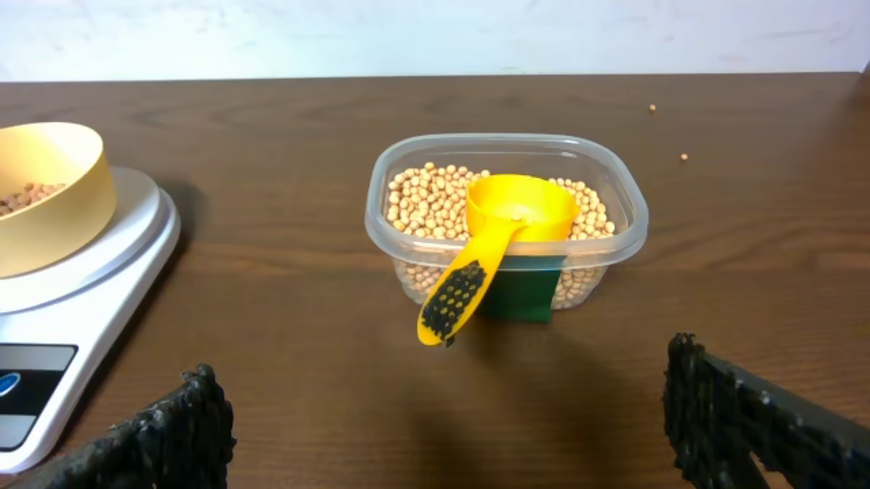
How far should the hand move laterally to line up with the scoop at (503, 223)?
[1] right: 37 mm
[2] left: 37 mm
1
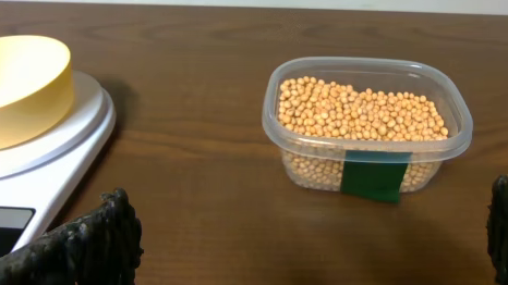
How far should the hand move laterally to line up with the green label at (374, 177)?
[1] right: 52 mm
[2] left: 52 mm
1
